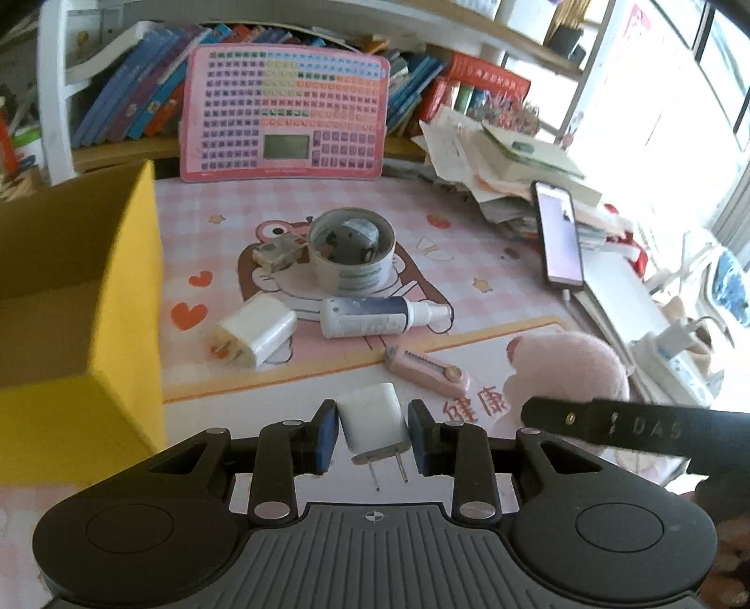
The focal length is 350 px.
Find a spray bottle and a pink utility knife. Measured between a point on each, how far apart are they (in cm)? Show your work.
Spray bottle: pixel (375, 316), depth: about 28.5 cm
Pink utility knife: pixel (429, 373), depth: about 27.8 cm
Gap in the image plane: about 6.3 cm
Depth gap = 28.5 - 27.8 = 0.7 cm
Straight-line distance = sqrt(gap in the image plane^2 + depth gap^2) = sqrt(6.3^2 + 0.7^2) = 6.3 cm
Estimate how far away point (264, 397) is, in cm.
24.4
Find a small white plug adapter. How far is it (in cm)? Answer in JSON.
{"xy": [373, 422], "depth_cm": 13.4}
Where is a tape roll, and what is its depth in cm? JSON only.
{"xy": [354, 253], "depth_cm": 31.2}
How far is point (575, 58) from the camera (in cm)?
45.7
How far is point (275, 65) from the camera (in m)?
0.39
